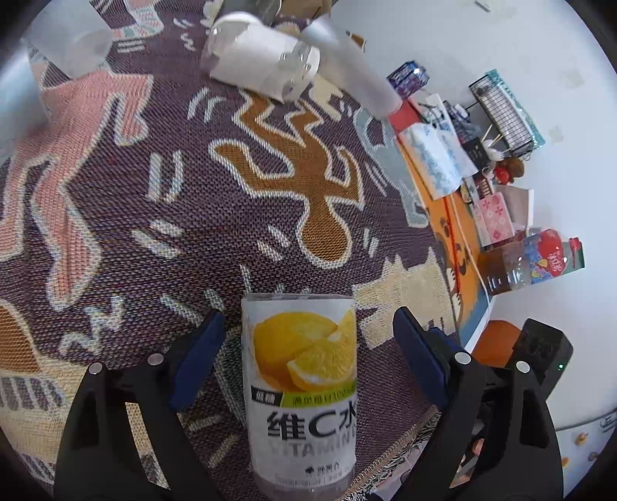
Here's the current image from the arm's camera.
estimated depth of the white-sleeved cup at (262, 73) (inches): 6.8
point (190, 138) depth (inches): 6.0
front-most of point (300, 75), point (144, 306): point (144, 306)
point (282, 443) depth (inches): 3.2
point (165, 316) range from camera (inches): 4.5
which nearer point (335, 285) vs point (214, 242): point (214, 242)
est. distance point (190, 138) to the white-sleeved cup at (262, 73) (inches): 3.6
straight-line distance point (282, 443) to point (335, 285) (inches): 5.2
